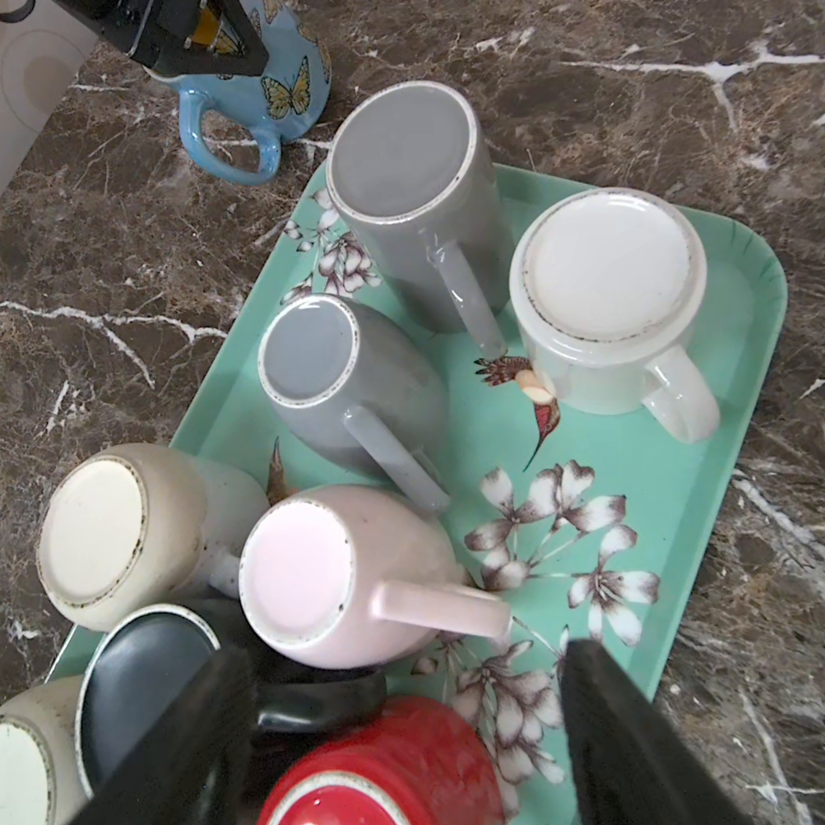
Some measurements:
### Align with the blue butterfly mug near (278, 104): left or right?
Confirmed: left.

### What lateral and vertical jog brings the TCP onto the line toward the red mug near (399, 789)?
Move 0.003 m left and 0.132 m down.

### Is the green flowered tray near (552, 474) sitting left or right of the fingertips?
I'd say right.

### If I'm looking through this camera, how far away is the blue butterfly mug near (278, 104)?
I'd estimate 0.398 m.

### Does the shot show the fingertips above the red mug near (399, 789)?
Yes.

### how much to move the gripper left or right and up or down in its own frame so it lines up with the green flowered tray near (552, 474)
Shift 0.078 m right and 0.097 m down.

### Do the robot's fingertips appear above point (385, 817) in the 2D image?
Yes.

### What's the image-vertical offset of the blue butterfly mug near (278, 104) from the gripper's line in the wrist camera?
A correction of 0.064 m up.

